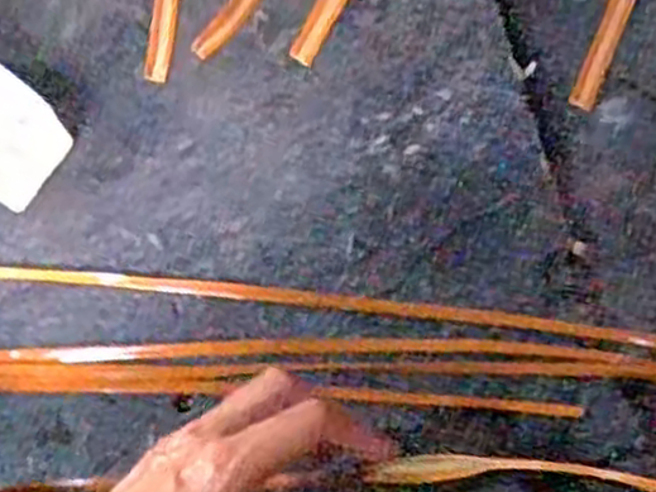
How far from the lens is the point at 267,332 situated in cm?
54.9

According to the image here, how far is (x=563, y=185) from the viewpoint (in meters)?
0.58

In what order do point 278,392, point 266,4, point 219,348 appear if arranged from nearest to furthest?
point 278,392 < point 219,348 < point 266,4

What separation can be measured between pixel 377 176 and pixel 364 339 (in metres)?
0.10

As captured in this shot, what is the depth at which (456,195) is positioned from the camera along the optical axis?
57.3 cm

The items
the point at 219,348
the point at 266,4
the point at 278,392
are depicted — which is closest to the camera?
the point at 278,392

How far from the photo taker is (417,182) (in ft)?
1.89

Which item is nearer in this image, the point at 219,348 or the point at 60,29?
the point at 219,348

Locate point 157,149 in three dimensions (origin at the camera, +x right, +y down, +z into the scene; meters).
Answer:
(-0.110, -0.061, 0.591)

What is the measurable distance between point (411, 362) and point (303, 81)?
19.3 centimetres

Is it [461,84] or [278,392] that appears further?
[461,84]

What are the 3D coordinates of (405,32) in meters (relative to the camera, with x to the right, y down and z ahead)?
(0.049, -0.136, 0.598)

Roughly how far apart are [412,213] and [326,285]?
0.07 meters

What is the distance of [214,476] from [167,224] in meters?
0.25

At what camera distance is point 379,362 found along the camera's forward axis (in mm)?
540

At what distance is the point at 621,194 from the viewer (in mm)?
595

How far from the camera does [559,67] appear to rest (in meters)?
0.61

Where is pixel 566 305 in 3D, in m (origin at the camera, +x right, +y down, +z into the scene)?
(0.147, 0.037, 0.566)

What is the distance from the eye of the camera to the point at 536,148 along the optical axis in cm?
58.4

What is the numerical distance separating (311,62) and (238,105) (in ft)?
0.18

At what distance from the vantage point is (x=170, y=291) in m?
0.56

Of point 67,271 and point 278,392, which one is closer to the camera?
point 278,392

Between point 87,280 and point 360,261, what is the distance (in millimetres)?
172
